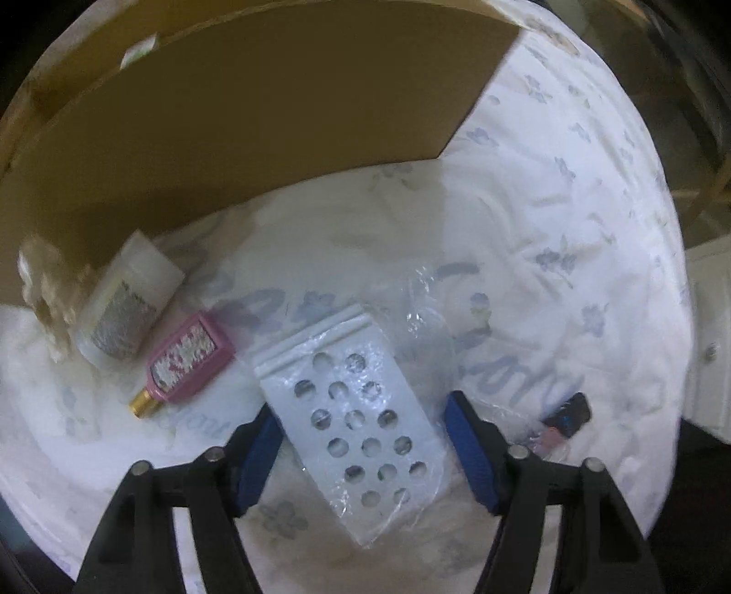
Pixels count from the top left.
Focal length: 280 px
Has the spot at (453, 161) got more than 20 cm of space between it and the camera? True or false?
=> False.
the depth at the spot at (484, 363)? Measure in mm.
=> 111 mm.
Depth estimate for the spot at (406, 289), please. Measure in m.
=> 0.11 m.
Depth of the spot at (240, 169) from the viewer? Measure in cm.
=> 10 cm.
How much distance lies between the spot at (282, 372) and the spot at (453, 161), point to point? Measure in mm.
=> 127 mm.
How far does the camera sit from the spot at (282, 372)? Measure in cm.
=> 10 cm.
